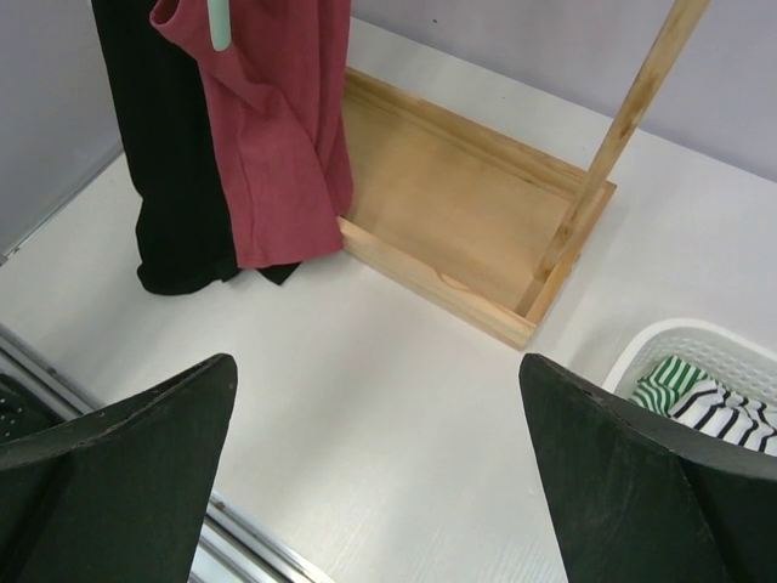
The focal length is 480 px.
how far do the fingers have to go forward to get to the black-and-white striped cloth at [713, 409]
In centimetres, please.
12.0 cm.
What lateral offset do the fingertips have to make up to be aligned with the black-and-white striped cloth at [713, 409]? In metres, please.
0.309 m right.
